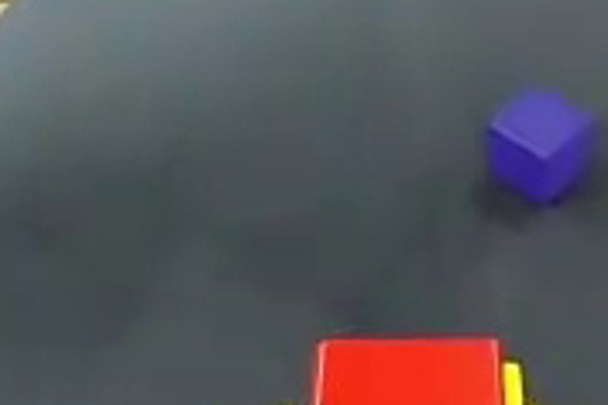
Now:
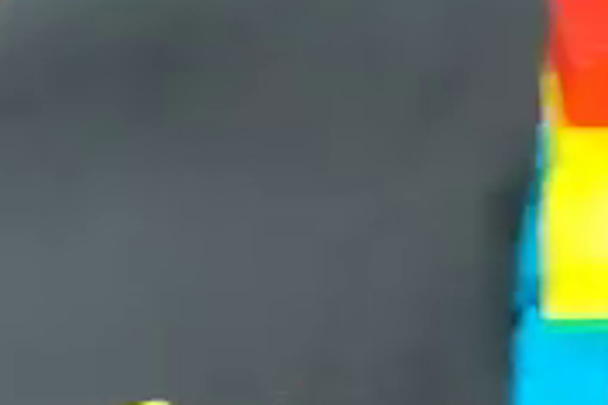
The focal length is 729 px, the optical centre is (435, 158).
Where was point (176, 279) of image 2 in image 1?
out of view
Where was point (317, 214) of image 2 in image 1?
out of view
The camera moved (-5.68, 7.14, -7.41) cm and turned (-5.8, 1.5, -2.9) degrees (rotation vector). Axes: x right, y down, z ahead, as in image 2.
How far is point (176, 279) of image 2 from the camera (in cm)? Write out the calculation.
In image 1: out of view, so can't triangulate
Estimated depth: about 27.0 cm
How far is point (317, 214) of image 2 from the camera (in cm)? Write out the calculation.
In image 1: out of view, so can't triangulate
Estimated depth: about 28.9 cm
